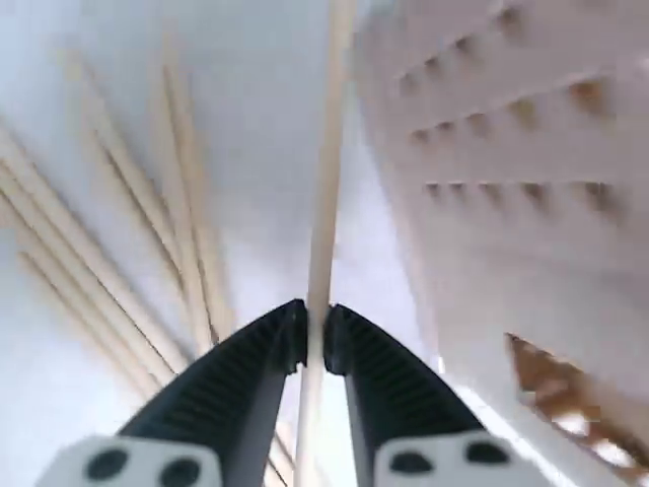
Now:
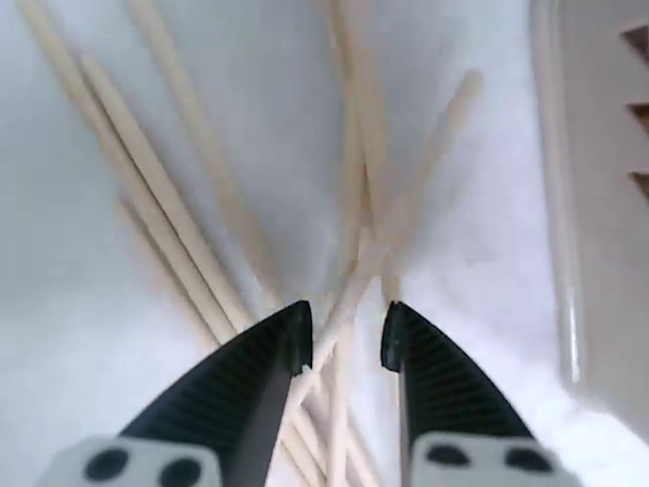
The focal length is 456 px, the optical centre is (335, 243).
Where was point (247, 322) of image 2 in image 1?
[169, 362]
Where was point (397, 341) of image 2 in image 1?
on the gripper
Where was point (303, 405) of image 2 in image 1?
hidden
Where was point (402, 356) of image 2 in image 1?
on the gripper
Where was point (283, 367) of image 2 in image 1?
on the gripper
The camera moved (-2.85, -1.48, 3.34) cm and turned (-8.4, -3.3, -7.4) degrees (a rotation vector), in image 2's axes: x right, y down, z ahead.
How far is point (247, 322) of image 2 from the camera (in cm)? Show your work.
Same point in image 1: (169, 362)
Lens distortion: small
Without the rotation = (169, 362) rotated by (8.4, 3.3, 7.4) degrees = (193, 272)
Shift in x = 193 - 247 = -54 px
Pixels from centre = 193 - 335 = -142 px
Depth = (focal length * move right - pixels from centre * move ahead) / shift = (456 * (-2.85) - (-142) * 3.34) / (-54) = (-1299.6 - (-474.28)) / (-54) = -825.32 / (-54) = 15.3 cm
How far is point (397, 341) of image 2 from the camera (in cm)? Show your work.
Same point in image 1: it moves with the camera, so can't triangulate
Depth by eye: about 11.5 cm
